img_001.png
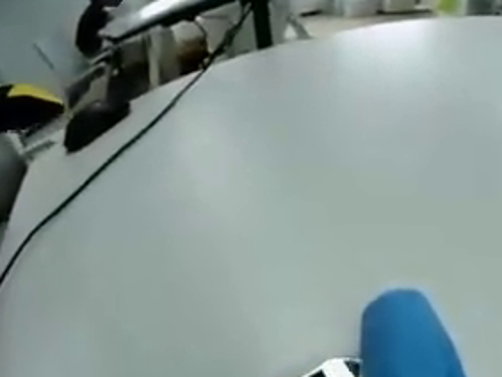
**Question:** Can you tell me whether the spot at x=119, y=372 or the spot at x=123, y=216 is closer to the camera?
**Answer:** The spot at x=119, y=372.

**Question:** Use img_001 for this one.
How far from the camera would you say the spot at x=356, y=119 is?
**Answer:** About 30.3 centimetres.

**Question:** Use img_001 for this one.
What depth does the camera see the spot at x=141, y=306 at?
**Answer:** About 20.3 centimetres.

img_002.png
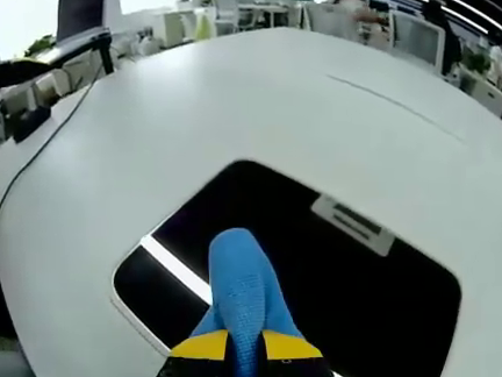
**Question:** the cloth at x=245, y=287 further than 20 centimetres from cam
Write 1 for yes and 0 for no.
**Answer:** 0

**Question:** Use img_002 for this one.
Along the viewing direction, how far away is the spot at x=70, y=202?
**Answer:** About 19.5 centimetres.

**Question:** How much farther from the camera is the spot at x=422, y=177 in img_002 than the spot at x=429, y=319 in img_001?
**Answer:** 11.3 centimetres.

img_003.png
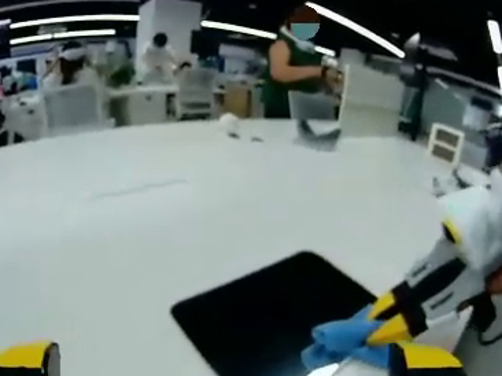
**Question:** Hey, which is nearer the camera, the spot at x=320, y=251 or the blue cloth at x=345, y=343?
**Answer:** The blue cloth at x=345, y=343.

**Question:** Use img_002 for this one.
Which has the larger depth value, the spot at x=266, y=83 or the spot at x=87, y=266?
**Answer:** The spot at x=266, y=83.

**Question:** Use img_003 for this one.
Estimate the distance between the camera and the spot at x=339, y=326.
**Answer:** About 24.8 centimetres.

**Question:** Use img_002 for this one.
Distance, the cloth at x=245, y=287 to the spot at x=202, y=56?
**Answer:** About 55.5 centimetres.

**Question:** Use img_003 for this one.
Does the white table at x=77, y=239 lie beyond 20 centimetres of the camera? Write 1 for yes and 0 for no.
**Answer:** 1

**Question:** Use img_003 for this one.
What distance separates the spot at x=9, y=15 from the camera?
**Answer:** About 320.8 centimetres.

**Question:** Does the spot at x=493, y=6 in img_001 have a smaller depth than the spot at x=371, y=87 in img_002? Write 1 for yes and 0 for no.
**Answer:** 0

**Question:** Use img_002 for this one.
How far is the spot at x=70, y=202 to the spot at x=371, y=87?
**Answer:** About 51.1 centimetres.

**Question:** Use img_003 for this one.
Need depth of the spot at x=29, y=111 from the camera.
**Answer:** About 187.3 centimetres.

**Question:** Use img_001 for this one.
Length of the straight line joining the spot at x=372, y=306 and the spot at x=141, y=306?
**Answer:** About 13.4 centimetres.

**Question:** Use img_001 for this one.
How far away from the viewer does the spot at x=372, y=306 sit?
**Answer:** About 13.0 centimetres.

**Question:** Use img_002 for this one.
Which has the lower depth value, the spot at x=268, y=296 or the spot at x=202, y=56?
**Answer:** The spot at x=268, y=296.

